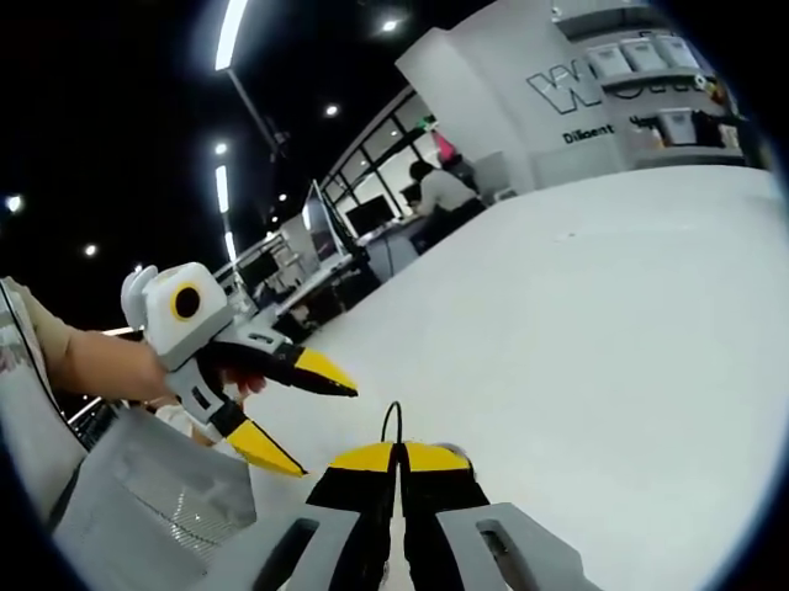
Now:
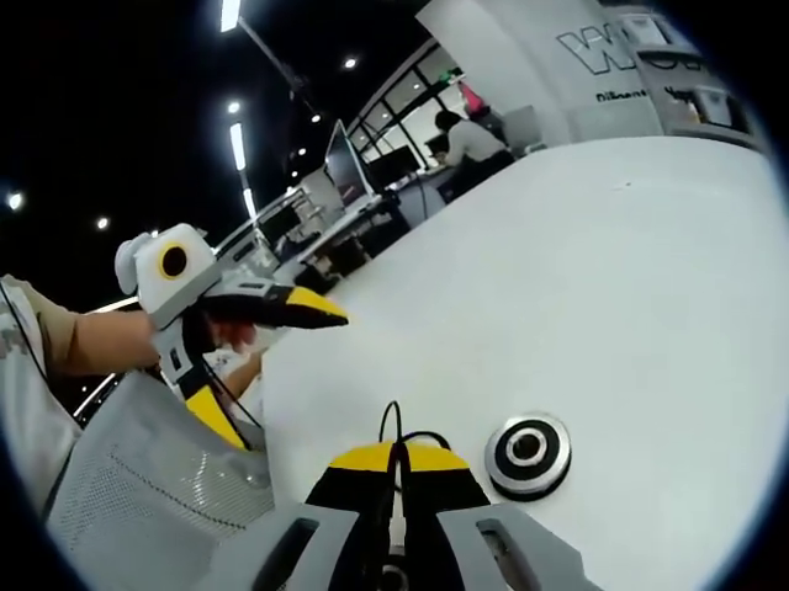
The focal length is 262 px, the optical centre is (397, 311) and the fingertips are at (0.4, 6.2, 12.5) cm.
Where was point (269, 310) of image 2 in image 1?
[277, 368]
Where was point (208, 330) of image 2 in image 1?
[219, 374]
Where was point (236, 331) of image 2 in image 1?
[243, 378]
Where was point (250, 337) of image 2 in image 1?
[259, 388]
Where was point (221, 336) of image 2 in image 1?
[229, 381]
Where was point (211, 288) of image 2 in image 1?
[221, 332]
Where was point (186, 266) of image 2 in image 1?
[199, 308]
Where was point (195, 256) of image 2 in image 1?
[208, 299]
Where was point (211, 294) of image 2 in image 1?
[221, 339]
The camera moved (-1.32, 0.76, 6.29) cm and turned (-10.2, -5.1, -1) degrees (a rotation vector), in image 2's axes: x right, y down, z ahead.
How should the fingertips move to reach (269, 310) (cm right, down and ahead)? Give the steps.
Match in image 1: (277, 368)
Lens distortion: too large to triangulate
Depth by eye ≈ 17.8 cm
Right of the camera ≈ -9.6 cm
Down from the camera ≈ -0.1 cm
Offset = (right, down, depth) - fingertips = (-9.6, -0.1, 17.8) - (0.4, 6.2, 12.5) = (-10.0, -6.3, 5.3) cm
Between the fingers? no
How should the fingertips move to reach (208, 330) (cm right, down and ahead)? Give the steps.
Match in image 1: (219, 374)
Lens distortion: too large to triangulate
Depth by eye ≈ 19.4 cm
Right of the camera ≈ -17.3 cm
Down from the camera ≈ 1.7 cm
Offset = (right, down, depth) - fingertips = (-17.3, 1.7, 19.4) - (0.4, 6.2, 12.5) = (-17.7, -4.5, 6.9) cm
Between the fingers? no
